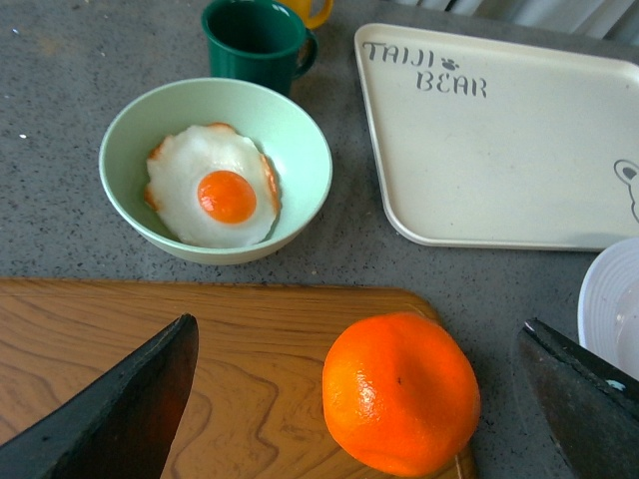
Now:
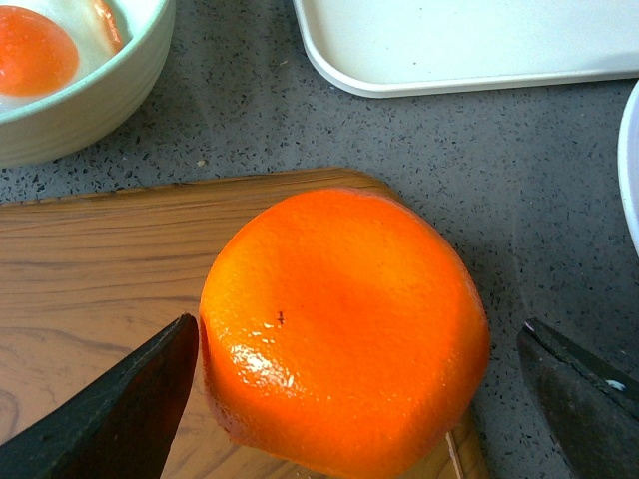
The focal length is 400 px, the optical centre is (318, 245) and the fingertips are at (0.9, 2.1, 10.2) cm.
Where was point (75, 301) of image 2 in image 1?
[244, 349]
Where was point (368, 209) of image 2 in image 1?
[434, 331]
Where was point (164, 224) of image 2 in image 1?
[297, 310]
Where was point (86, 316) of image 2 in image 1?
[250, 359]
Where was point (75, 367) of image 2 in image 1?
[243, 389]
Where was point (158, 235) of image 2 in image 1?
[293, 316]
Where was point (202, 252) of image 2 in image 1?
[318, 331]
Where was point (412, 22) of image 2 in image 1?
[452, 196]
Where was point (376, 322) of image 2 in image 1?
[438, 392]
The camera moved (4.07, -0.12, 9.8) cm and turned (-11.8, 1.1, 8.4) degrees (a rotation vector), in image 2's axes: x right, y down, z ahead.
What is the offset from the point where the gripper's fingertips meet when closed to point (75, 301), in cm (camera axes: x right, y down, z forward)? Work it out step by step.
In image 1: (244, 349)
Lens distortion: small
With the camera's turn undone = (244, 349) rotated by (11.8, -1.1, -8.4) degrees = (248, 275)
Shift in x = 248 - 75 = 173 px
Pixels from centre = 248 - 318 = -70 px
Depth = (focal length * move right - pixels from centre * move ahead) / shift = (400 * 4.07 - (-70) * 9.8) / 173 = (1628 - (-686)) / 173 = 2314 / 173 = 13.4 cm
Right of the camera = (x - centre x) * depth / focal length = (75 - 318) * 13.4 / 400 = -8.1 cm
Down from the camera = (y - centre y) * depth / focal length = (301 - 245) * 13.4 / 400 = 1.9 cm
Offset = (right, down, depth) - fingertips = (-8.1, 1.9, 13.4) - (0.9, 2.1, 10.2) = (-9.0, -0.2, 3.2) cm
Would closing now pinch that exact spot? no
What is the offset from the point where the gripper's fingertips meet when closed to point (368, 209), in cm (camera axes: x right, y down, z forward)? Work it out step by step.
In image 1: (434, 331)
Lens distortion: small
With the camera's turn undone = (434, 331) rotated by (11.8, -1.1, -8.4) degrees = (429, 231)
Shift in x = 429 - 368 = 61 px
Pixels from centre = 429 - 318 = 111 px
Depth = (focal length * move right - pixels from centre * move ahead) / shift = (400 * 4.07 - 111 * 9.8) / 61 = (1628 - 1087.8) / 61 = 540.2 / 61 = 8.9 cm
Right of the camera = (x - centre x) * depth / focal length = (368 - 318) * 8.9 / 400 = 1.1 cm
Down from the camera = (y - centre y) * depth / focal length = (209 - 245) * 8.9 / 400 = -0.8 cm
Offset = (right, down, depth) - fingertips = (1.1, -0.8, 8.9) - (0.9, 2.1, 10.2) = (0.2, -2.9, -1.3) cm
Would closing now pinch that exact spot? no
